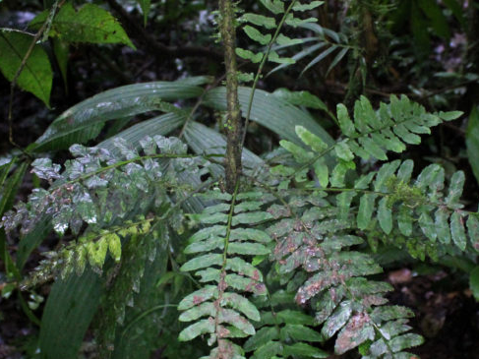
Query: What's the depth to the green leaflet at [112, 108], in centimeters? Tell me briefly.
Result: 91.0 centimeters.
